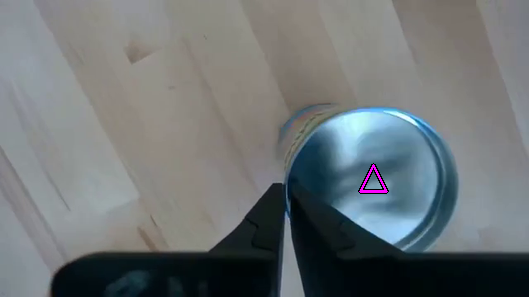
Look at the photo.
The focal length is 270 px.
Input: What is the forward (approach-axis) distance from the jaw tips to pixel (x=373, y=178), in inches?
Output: Moving straight along its axis, the tool tip reaches the level of pixel (x=373, y=178) after 0.3 inches.
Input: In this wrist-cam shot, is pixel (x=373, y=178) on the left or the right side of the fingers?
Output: To center on pixel (x=373, y=178), the arm must translate right.
